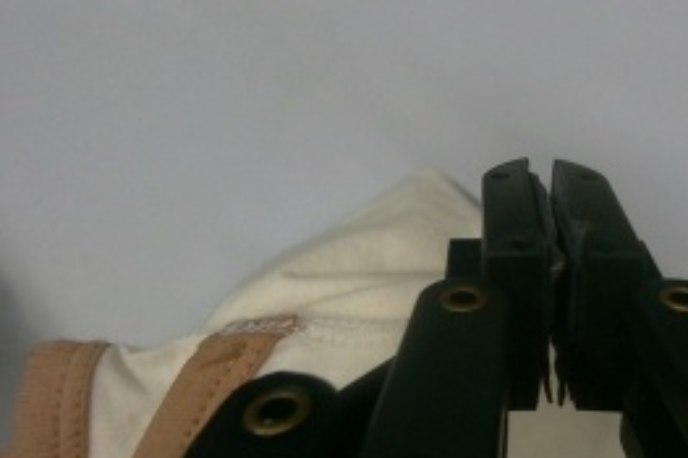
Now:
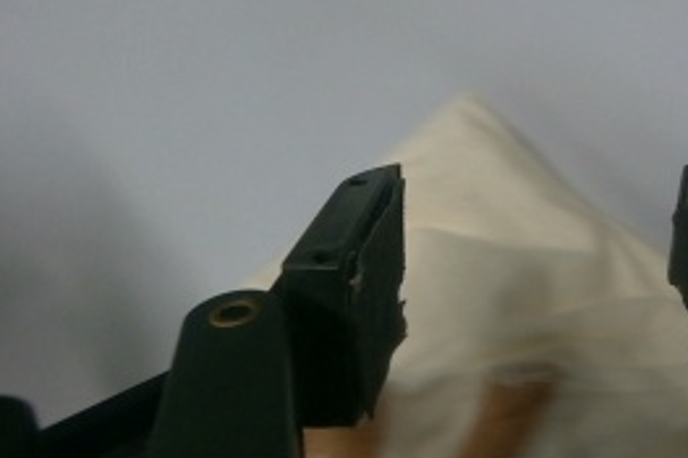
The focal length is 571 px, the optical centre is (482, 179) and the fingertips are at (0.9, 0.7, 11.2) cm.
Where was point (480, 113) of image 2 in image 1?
[436, 183]
